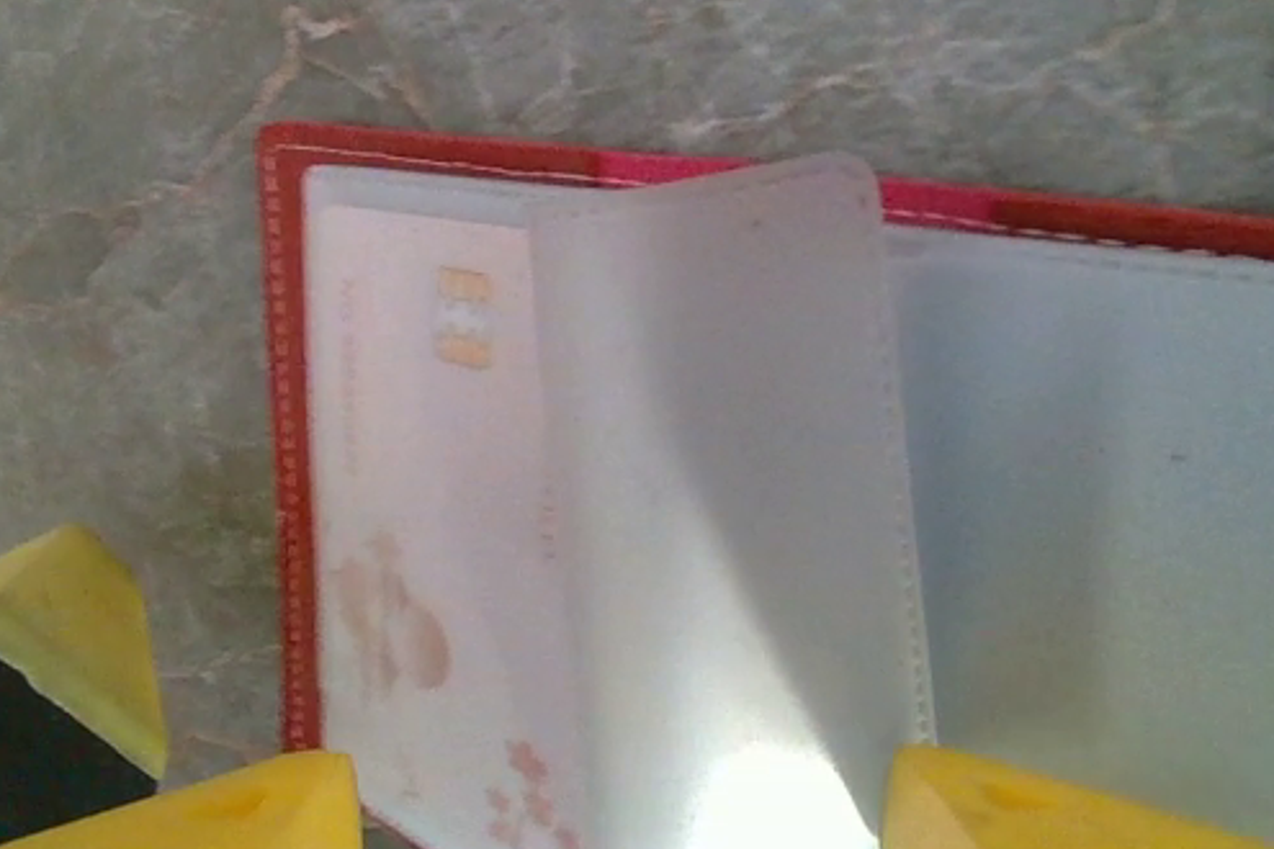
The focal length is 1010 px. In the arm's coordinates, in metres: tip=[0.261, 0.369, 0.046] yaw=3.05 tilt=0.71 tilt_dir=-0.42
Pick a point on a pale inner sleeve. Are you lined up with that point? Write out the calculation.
Pale inner sleeve: pixel (732, 580)
Spot straight below the gripper: (682, 747)
Gap right in the image ~ 0.003 m
Gap up in the image ~ 0.017 m
Image right, in the arm's axes = (cos(yaw), sin(yaw)) = (cos(3.05), sin(3.05)) = (-0.996, 0.091)
Image up, in the arm's axes = (-sin(yaw), cos(yaw)) = (-0.091, -0.996)
Move = gap right * image right + gap up * image up = 0.003 * (-0.996, 0.091) + 0.017 * (-0.091, -0.996) = (-0.005, -0.017) m
Target = tip + move = (0.261, 0.369) + (-0.005, -0.017) = (0.256, 0.352) m
Distance to move = sqrt((-0.005)**2 + (-0.017)**2) = 0.018 m
Lined up (within 0.02 m)? 0.018 < 0.02, so yes
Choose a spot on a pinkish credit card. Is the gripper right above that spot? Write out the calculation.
Pinkish credit card: pixel (428, 580)
Spot straight below the gripper: (682, 747)
Gap right in the image ~ -0.050 m
Gap up in the image ~ 0.001 m
Image right, in the arm's axes = (cos(yaw), sin(yaw)) = (cos(3.05), sin(3.05)) = (-0.996, 0.091)
Image up, in the arm's axes = (-sin(yaw), cos(yaw)) = (-0.091, -0.996)
Move = gap right * image right + gap up * image up = -0.050 * (-0.996, 0.091) + 0.001 * (-0.091, -0.996) = (0.050, -0.006) m
Target = tip + move = (0.261, 0.369) + (0.050, -0.006) = (0.311, 0.363) m
Distance to move = sqrt(0.050**2 + (-0.006)**2) = 0.050 m
Lined up (within 0.02 m)? 0.050 >= 0.02, so no
